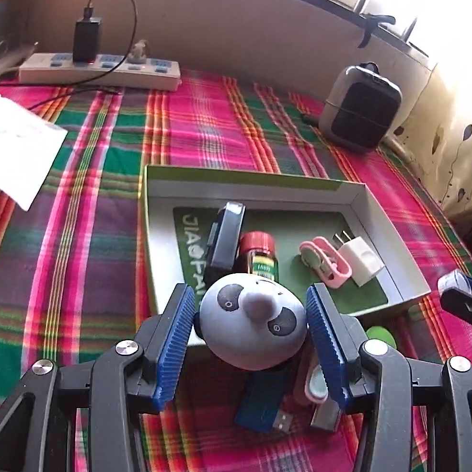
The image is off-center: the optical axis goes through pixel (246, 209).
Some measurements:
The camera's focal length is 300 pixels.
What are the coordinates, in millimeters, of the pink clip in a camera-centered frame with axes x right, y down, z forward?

(61, 35, 247)

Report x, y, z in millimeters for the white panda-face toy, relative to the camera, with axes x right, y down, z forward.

(2, 39, 105)

